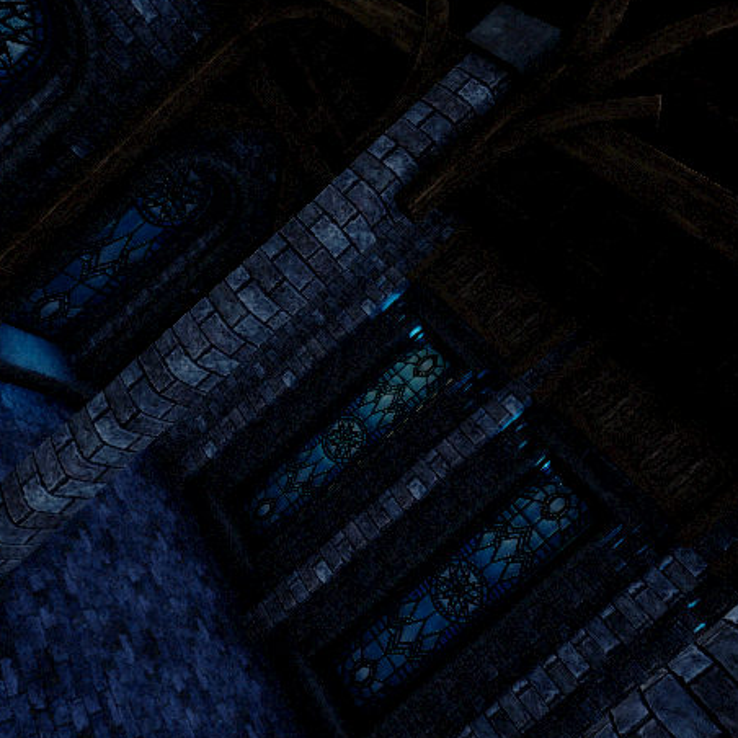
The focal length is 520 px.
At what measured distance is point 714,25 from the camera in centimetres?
391

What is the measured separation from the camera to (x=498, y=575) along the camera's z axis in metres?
7.93

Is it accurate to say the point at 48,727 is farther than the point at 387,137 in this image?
Yes

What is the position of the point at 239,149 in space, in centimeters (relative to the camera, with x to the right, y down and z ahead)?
(-188, -318, 732)

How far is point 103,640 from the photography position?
6057 mm

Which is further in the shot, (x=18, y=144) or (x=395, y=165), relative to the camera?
(x=18, y=144)

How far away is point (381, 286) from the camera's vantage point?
9.41 metres

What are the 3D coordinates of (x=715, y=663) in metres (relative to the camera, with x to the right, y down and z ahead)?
(1.71, 1.45, 2.73)

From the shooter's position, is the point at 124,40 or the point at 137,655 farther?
the point at 137,655

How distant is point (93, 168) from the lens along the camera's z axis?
19.3 ft

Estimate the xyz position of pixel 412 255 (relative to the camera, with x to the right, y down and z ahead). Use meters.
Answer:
(0.76, -2.08, 9.39)

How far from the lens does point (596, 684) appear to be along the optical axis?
6.99 m

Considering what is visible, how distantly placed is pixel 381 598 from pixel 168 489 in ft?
13.9

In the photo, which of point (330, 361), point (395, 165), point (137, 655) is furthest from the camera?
point (330, 361)

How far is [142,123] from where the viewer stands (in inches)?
230

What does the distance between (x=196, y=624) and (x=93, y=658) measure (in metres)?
1.93

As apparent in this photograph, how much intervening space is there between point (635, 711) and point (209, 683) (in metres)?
5.89

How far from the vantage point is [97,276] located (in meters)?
7.86

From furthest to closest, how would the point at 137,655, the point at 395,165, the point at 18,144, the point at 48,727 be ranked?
the point at 137,655 → the point at 18,144 → the point at 48,727 → the point at 395,165

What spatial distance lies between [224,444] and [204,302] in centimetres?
564

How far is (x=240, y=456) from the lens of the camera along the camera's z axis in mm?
9629

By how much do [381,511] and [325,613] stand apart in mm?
1806

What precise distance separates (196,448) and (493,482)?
533 centimetres
